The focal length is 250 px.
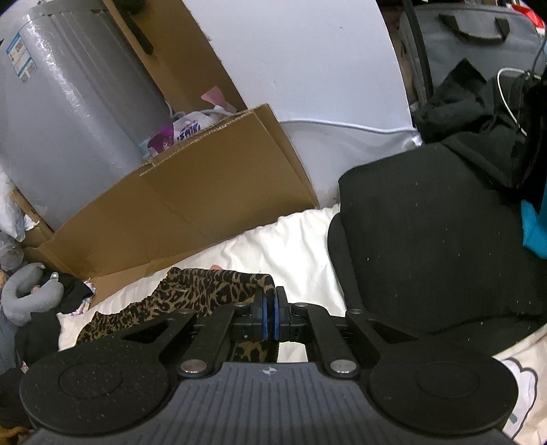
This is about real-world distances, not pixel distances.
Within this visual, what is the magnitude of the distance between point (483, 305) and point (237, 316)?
0.222 meters

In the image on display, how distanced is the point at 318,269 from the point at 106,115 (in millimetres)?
555

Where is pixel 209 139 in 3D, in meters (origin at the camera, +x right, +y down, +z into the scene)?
(-0.085, -0.123, 0.308)

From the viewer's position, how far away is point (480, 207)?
21.8cm

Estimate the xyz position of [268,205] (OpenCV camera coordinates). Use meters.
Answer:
(-0.010, -0.046, 0.405)

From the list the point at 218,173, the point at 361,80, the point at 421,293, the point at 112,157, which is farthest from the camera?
the point at 112,157

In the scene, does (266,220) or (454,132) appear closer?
(454,132)

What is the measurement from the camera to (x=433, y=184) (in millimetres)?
265

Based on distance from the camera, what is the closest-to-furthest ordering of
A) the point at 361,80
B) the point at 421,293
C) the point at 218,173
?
the point at 421,293 → the point at 361,80 → the point at 218,173

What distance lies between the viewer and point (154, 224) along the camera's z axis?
18.75 inches

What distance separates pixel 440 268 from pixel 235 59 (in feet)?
1.110

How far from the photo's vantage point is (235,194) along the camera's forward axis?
15.38 inches

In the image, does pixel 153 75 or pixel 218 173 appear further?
pixel 153 75

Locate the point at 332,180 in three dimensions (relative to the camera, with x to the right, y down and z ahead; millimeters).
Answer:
(91, -83, 381)

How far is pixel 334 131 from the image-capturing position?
32.8cm

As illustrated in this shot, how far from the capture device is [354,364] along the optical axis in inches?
2.23

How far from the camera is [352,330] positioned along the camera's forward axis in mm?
77

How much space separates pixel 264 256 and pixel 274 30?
0.312 metres

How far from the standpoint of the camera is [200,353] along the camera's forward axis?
0.061 m

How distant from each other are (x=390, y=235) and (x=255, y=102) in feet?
0.780

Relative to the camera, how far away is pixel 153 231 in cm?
49.5

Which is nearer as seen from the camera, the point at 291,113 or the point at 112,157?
the point at 291,113

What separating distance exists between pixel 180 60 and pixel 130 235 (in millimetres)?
466
